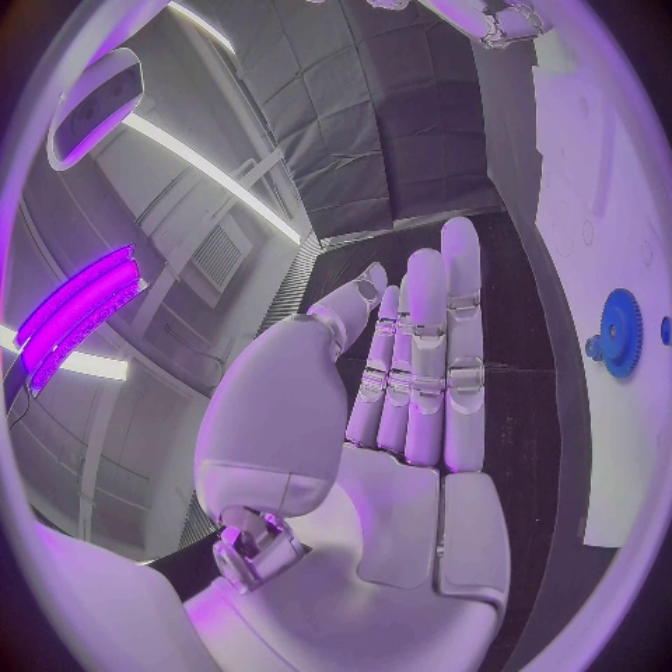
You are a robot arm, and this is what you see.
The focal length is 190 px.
Of point 171,280 and point 493,429, which lies nearer to the camera? Format: JSON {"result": "point 493,429"}
How far is point 217,263 located from point 326,273, in centimetres? Format: JSON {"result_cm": 107.7}
quick q: point 326,273 farther from cam than point 217,263? Format: JSON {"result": false}
From point 493,429, how far is point 226,219, in centimetres? Format: JSON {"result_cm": 221.1}
What's the 3D distance point 196,230 to point 171,280, in centimetres? Format: JSON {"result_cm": 41.8}
